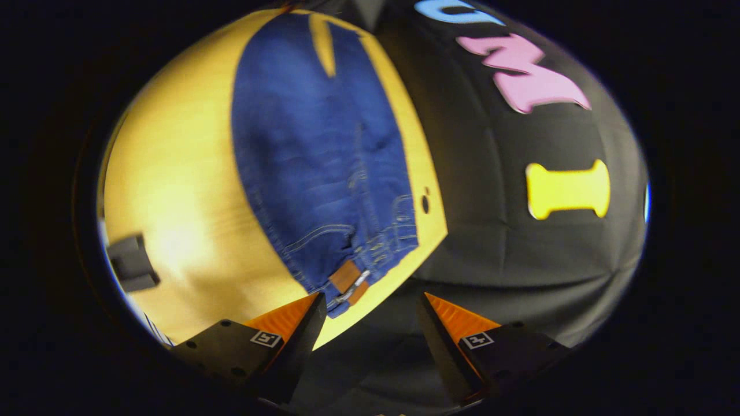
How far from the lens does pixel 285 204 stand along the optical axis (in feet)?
0.595

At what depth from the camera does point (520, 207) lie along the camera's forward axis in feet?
1.314

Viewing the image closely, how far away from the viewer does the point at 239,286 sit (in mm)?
132

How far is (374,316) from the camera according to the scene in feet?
1.882

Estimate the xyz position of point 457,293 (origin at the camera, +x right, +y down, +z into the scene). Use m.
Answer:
(0.333, 0.352, 0.593)

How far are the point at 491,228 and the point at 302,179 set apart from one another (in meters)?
0.553

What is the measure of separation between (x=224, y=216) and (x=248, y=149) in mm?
83

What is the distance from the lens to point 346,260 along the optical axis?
22.3 centimetres

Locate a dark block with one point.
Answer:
(133, 263)

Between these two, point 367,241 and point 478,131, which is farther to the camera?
point 478,131

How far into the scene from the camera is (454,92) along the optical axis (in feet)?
1.264

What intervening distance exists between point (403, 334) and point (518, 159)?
0.696 m

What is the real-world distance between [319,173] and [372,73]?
1.307ft

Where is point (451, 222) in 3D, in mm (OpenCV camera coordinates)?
(276, 37, 587)

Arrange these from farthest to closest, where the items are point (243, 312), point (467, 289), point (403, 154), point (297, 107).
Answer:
point (467, 289) → point (403, 154) → point (297, 107) → point (243, 312)

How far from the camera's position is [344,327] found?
220 mm

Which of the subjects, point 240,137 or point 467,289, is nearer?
point 240,137

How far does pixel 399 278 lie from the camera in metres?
0.352
